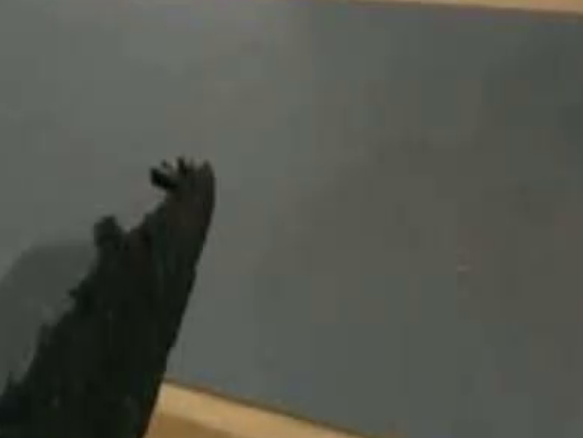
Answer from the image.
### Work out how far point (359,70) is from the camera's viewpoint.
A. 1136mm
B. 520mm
B.

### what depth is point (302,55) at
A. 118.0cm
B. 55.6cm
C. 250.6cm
B.

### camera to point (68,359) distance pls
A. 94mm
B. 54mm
A.

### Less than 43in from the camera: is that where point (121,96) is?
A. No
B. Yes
B.

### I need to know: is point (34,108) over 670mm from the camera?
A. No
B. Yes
A.

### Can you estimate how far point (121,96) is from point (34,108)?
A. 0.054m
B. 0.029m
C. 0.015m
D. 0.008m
A.

